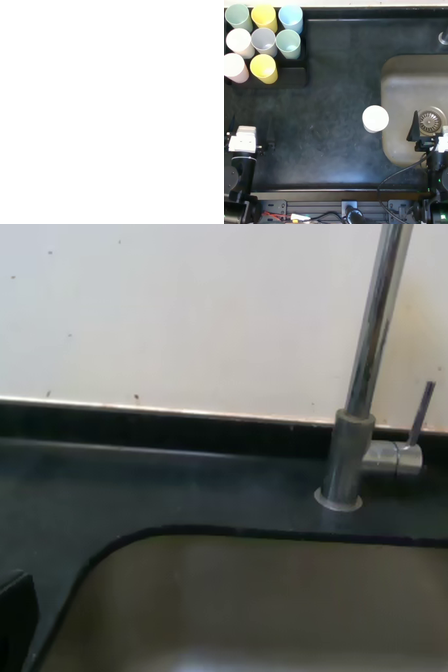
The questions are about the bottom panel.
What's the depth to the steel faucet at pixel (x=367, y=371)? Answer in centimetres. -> ~36.4 cm
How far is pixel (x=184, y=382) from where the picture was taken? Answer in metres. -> ~0.494 m
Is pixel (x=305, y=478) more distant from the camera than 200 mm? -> Yep
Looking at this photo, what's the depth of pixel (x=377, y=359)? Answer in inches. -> ~14.2 in
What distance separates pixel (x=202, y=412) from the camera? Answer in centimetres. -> ~50.1 cm
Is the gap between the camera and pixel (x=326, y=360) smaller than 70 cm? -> Yep
